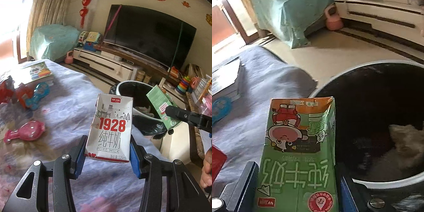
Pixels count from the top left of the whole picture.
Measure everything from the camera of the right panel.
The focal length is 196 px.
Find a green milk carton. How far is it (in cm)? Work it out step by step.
Location: (301, 161)
Edge pixels: (260, 162), (335, 160)
Size in pixels = √((335 − 260)² + (162 − 160)²) = 75 px
Physical size ≈ 4.3 cm
Distance = focal length × physical size / size in pixels = 196 × 4.3 / 75 = 11.2 cm
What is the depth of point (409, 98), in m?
0.255
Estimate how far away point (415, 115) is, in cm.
25.4
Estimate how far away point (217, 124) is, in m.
0.360
